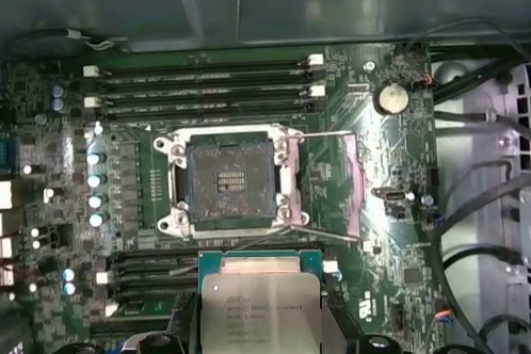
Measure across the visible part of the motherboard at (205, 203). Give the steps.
True size ≈ 28.2 cm
Endpoints: (24, 208), (435, 198)
Size in pixels = √((435 - 24)² + (208 - 198)²) = 411 px
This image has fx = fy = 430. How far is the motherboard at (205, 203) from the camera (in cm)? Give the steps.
Depth = focal length × true size / size in pixels = 430 × 28.2 / 411 = 29.5 cm
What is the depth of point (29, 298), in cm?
28.8
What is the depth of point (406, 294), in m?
0.290
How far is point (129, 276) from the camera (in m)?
0.285
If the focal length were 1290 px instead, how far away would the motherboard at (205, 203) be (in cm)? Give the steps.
Depth = focal length × true size / size in pixels = 1290 × 28.2 / 411 = 88.5 cm
